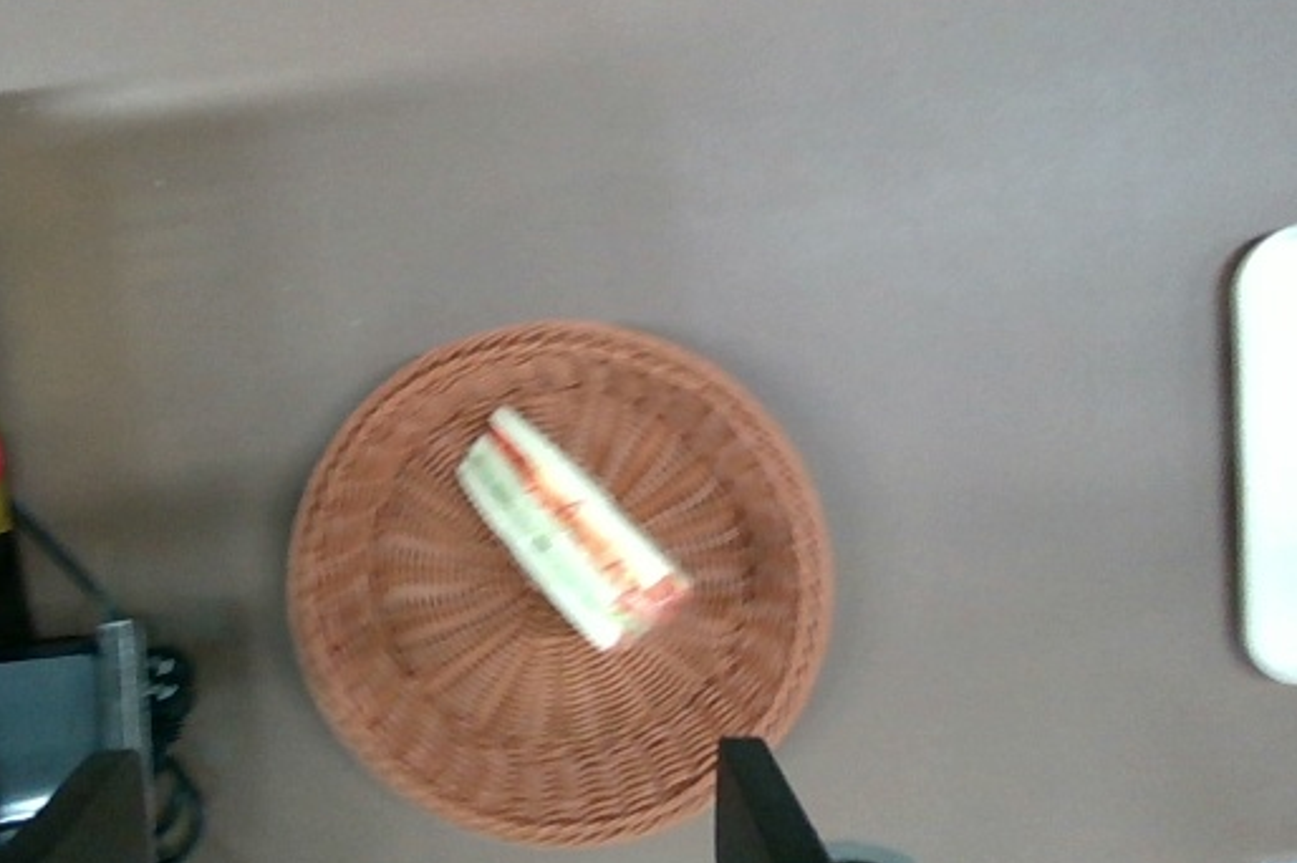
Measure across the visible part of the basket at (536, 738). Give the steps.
Physical size: about 29.0 cm
Edges: (360, 760), (757, 405)
Size in pixels = sqrt((757 - 360)^2 + (760 - 405)^2) = 533 px
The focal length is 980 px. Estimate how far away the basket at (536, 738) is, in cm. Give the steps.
Depth = focal length * physical size / size in pixels = 980 * 29.0 / 533 = 53.3 cm
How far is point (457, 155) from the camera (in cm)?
55.7
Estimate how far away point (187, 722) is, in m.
0.588
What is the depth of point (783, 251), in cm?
55.7
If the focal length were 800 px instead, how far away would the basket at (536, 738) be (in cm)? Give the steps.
Depth = focal length * physical size / size in pixels = 800 * 29.0 / 533 = 43.5 cm
